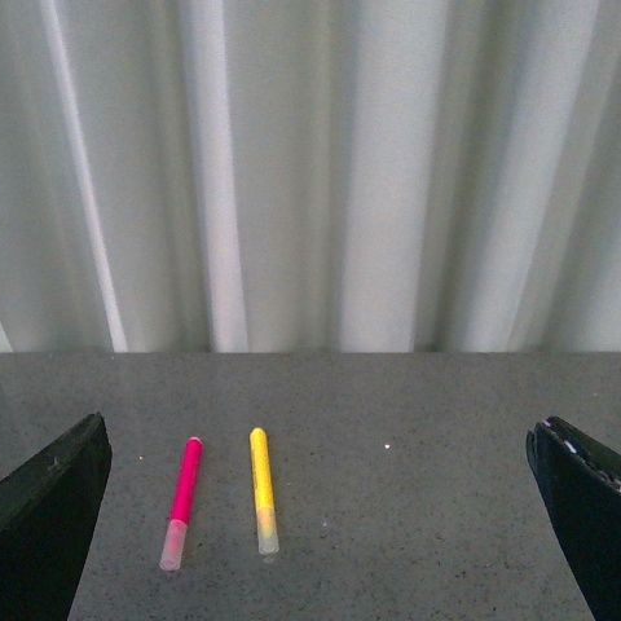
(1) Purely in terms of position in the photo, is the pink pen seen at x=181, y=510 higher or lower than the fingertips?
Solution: Lower.
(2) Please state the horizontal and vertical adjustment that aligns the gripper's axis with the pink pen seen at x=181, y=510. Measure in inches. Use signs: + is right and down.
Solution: [-3.2, 11.1]
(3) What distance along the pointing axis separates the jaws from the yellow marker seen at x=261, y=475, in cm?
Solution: 24.9
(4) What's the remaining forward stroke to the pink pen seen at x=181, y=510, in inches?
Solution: 8.3
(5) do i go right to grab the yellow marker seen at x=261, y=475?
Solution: No.
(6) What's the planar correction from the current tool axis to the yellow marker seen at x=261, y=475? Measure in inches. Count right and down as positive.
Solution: [-0.6, 11.0]
